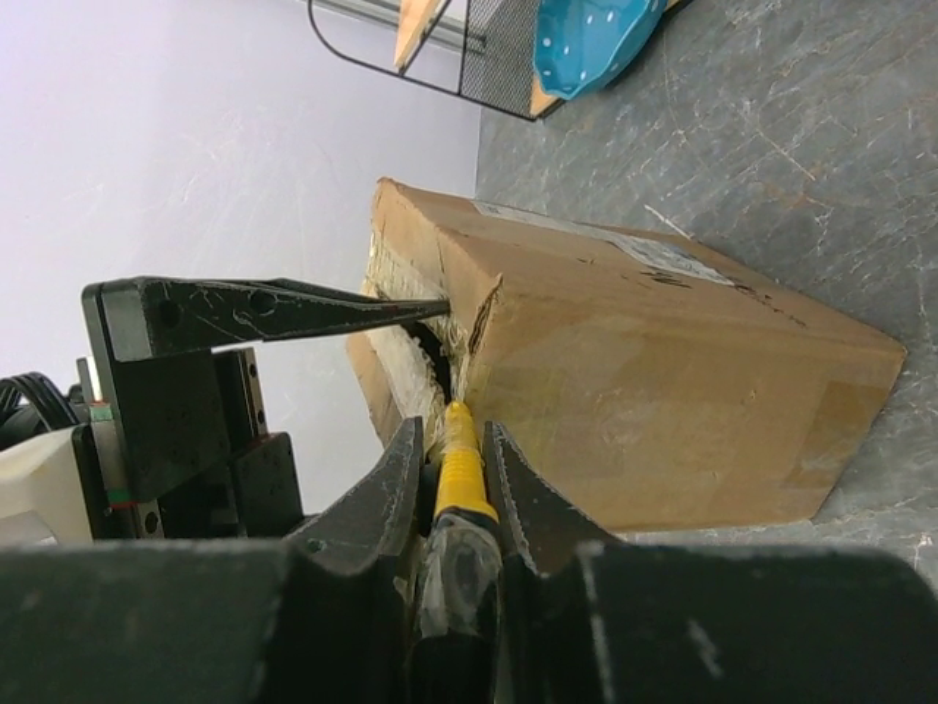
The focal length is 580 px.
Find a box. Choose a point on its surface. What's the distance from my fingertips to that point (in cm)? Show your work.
Where the fingertips would meet: at (458, 433), depth ≈ 14.9 cm
Box: at (676, 389), depth ≈ 21.3 cm
Forward = object depth - fingertip depth = 21.3 - 14.9 = 6.4 cm
Right of the fingertips ≈ 8.0 cm
Down from the fingertips ≈ -0.7 cm
Distance = √(forward² + right² + down²) = √(6.4² + 8.0² + (-0.7)²) = 10.3 cm
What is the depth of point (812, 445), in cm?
25.8
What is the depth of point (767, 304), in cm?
25.8
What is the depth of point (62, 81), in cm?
65.8
